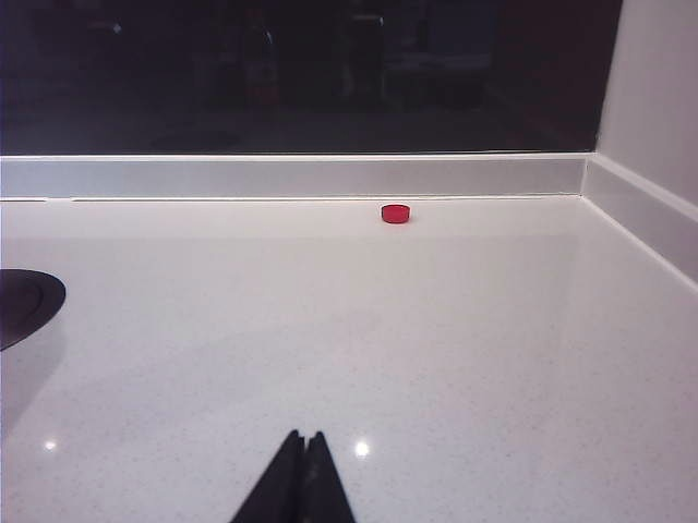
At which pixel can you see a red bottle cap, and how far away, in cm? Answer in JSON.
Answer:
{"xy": [397, 213], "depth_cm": 57.2}

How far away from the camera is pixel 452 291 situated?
16.22 inches

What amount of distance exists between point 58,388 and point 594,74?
25.19 inches

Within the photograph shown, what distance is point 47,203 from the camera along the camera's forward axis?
25.01 inches

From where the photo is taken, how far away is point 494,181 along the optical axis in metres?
0.645

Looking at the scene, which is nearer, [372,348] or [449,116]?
[372,348]

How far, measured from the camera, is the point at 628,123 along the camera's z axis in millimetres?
574

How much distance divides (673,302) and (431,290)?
0.189 metres

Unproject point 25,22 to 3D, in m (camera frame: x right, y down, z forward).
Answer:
(-0.386, -0.278, 0.577)

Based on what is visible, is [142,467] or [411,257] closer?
[142,467]

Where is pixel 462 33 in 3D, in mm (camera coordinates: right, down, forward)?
(127, -267, 587)

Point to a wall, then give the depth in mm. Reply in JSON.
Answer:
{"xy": [654, 121], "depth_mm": 526}

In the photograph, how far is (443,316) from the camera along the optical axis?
37.6cm

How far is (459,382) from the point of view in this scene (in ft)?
0.995

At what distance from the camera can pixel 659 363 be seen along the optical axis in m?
0.321

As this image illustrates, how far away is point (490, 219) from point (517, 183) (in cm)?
10.7

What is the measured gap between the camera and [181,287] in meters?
0.422

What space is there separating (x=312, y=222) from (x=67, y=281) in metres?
0.250

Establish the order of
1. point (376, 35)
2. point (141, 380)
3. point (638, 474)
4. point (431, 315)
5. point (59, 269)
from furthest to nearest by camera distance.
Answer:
point (376, 35) > point (59, 269) > point (431, 315) > point (141, 380) > point (638, 474)
